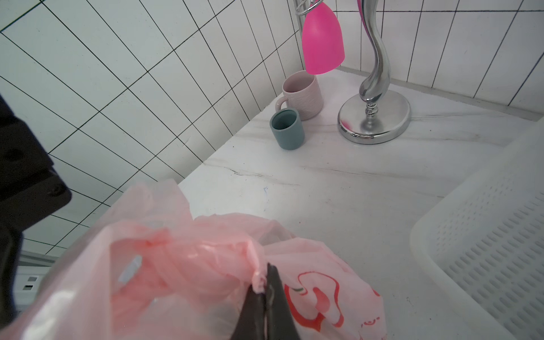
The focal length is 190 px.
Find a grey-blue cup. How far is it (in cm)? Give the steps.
Location: (289, 118)
Edges: (273, 134), (302, 125)
Size in the image = sqrt((302 - 273)**2 + (134 - 125)**2) = 30 px
Physical size ~ 7.1 cm
Distance from the camera = focal length * physical size / size in the image = 190 * 7.1 / 30 = 45.0 cm
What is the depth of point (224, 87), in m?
0.586
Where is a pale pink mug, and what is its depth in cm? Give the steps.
Location: (303, 97)
Edges: (282, 88), (323, 101)
Size in the image = sqrt((323 - 282)**2 + (101 - 88)**2) = 43 px
Physical size ~ 11.5 cm
Distance from the camera = focal length * physical size / size in the image = 190 * 11.5 / 43 = 50.8 cm
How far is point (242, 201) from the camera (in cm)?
46.9
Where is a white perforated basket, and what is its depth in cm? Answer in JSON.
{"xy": [476, 241], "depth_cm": 26.3}
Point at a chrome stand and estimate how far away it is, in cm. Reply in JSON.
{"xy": [374, 114], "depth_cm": 42.4}
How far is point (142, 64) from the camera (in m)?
0.444
